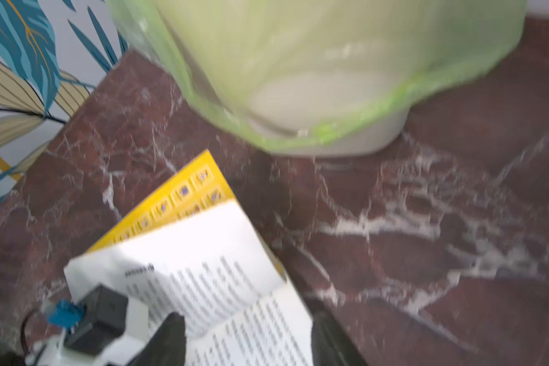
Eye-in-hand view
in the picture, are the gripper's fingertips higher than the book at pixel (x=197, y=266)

no

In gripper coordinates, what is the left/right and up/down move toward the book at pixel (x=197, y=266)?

left by 4.1 centimeters and down by 7.6 centimeters

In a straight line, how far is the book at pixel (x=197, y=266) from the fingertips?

about 13.5 centimeters

